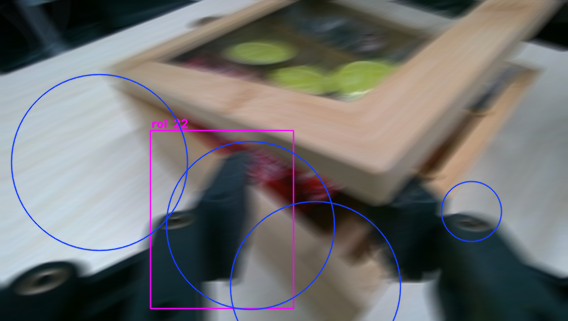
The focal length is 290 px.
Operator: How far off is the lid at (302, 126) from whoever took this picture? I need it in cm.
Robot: ~9.7 centimetres
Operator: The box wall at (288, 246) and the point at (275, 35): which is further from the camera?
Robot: the point at (275, 35)
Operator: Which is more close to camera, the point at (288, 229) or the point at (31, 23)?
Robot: the point at (288, 229)
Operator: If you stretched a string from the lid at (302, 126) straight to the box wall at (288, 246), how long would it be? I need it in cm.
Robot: ~6.9 centimetres
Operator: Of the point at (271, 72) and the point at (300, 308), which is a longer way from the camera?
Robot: the point at (271, 72)
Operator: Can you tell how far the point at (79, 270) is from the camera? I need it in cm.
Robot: ~5.6 centimetres
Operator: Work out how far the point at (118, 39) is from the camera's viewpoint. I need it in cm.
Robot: ~42.9 centimetres
